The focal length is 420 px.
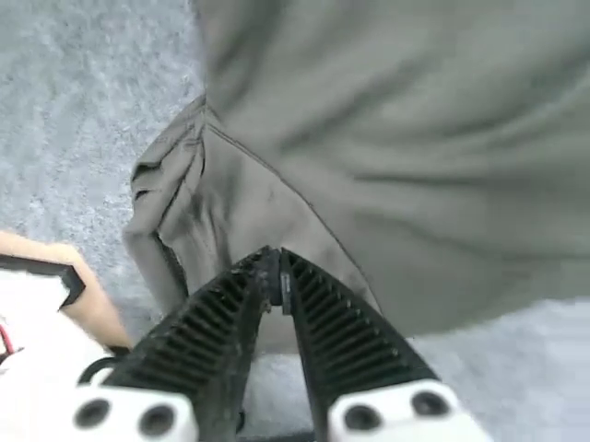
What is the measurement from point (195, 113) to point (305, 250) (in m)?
0.076

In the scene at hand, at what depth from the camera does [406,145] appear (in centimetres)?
17.4

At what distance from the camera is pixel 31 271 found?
19.1 centimetres

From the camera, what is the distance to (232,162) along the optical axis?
17.3 cm

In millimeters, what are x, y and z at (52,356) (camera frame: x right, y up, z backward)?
(-105, -63, -185)

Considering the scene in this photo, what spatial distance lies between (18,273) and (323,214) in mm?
140

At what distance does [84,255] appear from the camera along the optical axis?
0.631 ft

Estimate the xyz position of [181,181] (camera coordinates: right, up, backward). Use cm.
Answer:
(-4.6, 1.4, -17.5)

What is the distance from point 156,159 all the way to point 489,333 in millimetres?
186

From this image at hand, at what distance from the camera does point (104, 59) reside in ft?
0.517

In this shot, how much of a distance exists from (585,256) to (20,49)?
0.847 feet

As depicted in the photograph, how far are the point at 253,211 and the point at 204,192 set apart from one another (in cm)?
2.2

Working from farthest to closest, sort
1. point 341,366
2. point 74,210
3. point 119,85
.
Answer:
1. point 74,210
2. point 119,85
3. point 341,366

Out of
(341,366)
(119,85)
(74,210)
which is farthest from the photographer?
(74,210)

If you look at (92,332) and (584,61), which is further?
(92,332)

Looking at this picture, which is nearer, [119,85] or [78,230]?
[119,85]

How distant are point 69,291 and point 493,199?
198 mm

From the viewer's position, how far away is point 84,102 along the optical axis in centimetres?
16.4

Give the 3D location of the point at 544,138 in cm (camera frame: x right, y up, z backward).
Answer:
(10.6, 3.2, -17.5)

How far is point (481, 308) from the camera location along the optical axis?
0.693 feet

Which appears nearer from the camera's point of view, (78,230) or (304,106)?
(304,106)

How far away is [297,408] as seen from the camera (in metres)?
0.239

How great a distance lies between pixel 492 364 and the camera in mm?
228
